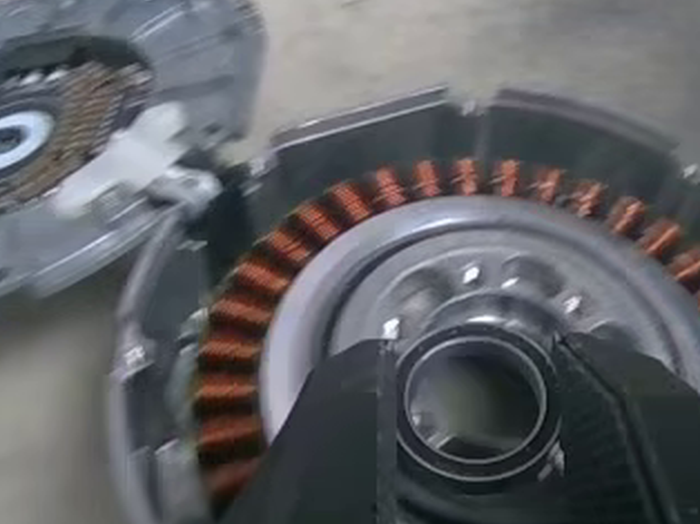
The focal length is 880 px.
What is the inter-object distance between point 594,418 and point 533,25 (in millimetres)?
115

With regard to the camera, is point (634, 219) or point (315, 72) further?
point (315, 72)

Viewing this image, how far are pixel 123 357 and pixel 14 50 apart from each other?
0.260 ft

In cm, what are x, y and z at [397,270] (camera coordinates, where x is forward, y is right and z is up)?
(11.8, 0.6, -0.1)

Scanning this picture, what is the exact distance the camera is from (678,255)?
0.121 m

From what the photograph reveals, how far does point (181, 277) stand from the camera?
11.9 centimetres

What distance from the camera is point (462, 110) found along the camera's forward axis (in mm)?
132

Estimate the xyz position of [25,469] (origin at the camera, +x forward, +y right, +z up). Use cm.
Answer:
(12.1, -4.4, -2.8)

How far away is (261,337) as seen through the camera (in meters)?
0.113

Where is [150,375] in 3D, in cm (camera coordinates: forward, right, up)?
(11.0, -2.5, -1.4)

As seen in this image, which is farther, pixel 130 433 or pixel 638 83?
pixel 638 83

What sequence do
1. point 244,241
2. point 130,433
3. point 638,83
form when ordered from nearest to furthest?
point 130,433 < point 244,241 < point 638,83

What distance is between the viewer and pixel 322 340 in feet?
0.369

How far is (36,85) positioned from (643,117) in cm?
10.8

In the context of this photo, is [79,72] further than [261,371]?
Yes

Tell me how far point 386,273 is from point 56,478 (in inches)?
2.08

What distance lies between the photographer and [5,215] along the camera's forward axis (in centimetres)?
12.8

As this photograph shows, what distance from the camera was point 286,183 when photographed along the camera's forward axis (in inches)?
5.14

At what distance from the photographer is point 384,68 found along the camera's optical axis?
17.1 cm

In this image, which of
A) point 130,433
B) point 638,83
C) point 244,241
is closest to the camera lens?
point 130,433

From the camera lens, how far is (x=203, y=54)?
0.147m

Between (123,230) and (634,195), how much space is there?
74mm

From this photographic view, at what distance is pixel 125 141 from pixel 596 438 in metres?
0.081
